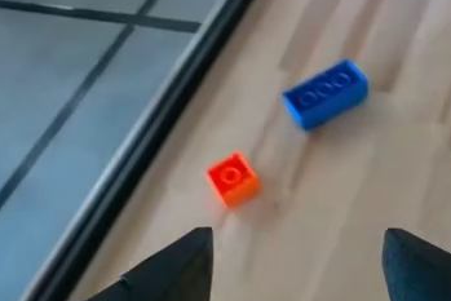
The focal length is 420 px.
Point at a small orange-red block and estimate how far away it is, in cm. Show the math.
Location: (235, 184)
Endpoints: (222, 160), (246, 200)
Size in pixels = √((246 - 222)² + (200 - 160)²) = 47 px
Physical size ≈ 3.7 cm
Distance = focal length × physical size / size in pixels = 420 × 3.7 / 47 = 33.1 cm
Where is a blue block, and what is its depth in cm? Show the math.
Location: (331, 93)
Endpoints: (291, 114), (364, 75)
Size in pixels = √((364 - 291)² + (114 - 75)²) = 83 px
Physical size ≈ 6.7 cm
Distance = focal length × physical size / size in pixels = 420 × 6.7 / 83 = 33.9 cm
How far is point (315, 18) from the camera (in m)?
0.423
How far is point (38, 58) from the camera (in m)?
2.113
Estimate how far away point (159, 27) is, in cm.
196.0
